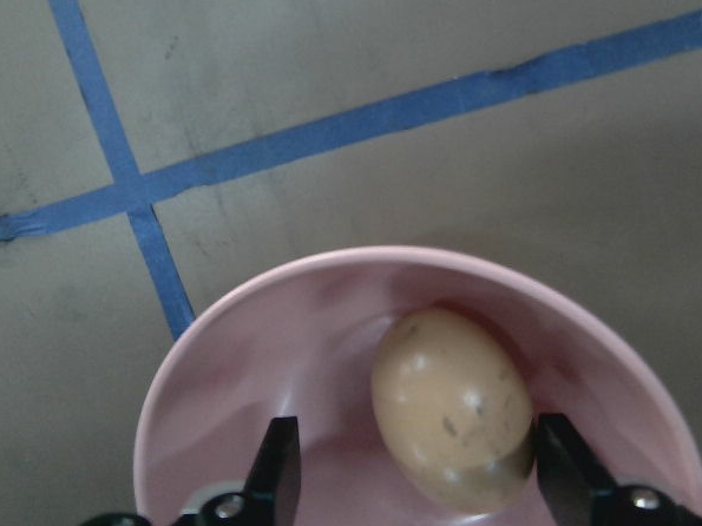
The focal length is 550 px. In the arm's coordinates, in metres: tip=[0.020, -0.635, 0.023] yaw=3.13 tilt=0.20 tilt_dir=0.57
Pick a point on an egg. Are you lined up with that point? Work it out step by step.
Egg: at (454, 408)
Where the gripper would land: (415, 440)
Error right in the image ≈ 0.012 m
Error up in the image ≈ 0.021 m
Image right, in the arm's axes = (cos(yaw), sin(yaw)) = (cos(3.13), sin(3.13)) = (-1.000, 0.012)
Image up, in the arm's axes = (-sin(yaw), cos(yaw)) = (-0.012, -1.000)
Move = error right * image right + error up * image up = 0.012 * (-1.000, 0.012) + 0.021 * (-0.012, -1.000) = (-0.012, -0.021) m
New position = tip + move = (0.020, -0.635) + (-0.012, -0.021) = (0.008, -0.656) m
Length of the move = sqrt((-0.012)^2 + (-0.021)^2) = 0.024 m
Lined up (within 0.02 m)? 0.024 >= 0.02, so no
